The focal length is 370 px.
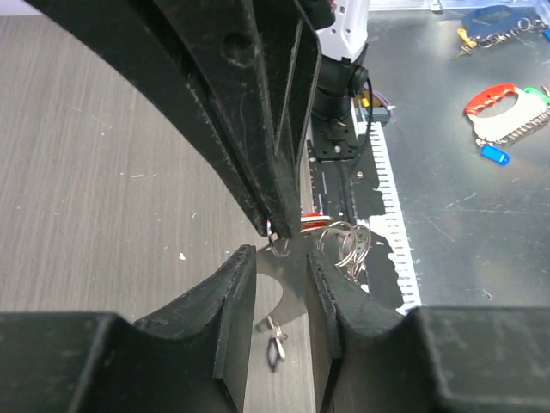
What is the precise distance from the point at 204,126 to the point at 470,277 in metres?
0.499

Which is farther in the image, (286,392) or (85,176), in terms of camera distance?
(85,176)

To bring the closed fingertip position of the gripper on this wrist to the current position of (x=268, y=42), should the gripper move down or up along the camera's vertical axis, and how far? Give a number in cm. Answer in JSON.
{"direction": "up", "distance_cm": 7.5}

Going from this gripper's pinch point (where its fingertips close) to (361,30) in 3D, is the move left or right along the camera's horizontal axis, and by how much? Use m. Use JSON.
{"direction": "right", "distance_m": 0.105}

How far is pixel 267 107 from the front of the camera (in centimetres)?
11.1

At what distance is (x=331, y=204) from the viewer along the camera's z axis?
553 millimetres

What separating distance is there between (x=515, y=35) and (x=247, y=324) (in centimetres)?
85.6

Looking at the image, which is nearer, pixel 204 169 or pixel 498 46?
pixel 204 169

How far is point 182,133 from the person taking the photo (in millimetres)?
117

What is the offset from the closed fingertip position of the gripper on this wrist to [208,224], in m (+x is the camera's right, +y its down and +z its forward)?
(-0.098, 0.007, 0.391)

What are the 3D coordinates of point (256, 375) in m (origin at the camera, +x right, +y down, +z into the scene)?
(-0.022, 0.206, 0.451)

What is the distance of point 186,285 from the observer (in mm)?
500

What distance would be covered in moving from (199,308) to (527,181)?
2.103ft

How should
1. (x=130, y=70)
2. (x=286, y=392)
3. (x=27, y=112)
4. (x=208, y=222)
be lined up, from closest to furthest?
(x=130, y=70) → (x=286, y=392) → (x=208, y=222) → (x=27, y=112)

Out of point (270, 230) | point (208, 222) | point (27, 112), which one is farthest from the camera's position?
point (27, 112)

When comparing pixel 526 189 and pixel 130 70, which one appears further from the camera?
pixel 526 189

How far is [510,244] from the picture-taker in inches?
20.53

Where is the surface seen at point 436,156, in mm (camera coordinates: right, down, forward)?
(261, -81, 591)

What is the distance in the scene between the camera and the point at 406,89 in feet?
2.151

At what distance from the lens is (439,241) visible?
525 mm

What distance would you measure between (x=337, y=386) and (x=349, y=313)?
0.017 meters

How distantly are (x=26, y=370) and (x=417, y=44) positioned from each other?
2.643 feet

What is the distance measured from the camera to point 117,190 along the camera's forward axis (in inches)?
22.21

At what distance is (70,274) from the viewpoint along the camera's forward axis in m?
0.508

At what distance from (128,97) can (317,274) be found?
63.2 centimetres

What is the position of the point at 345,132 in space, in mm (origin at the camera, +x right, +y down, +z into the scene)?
(114, -119, 600)

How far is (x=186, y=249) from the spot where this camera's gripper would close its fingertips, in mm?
396
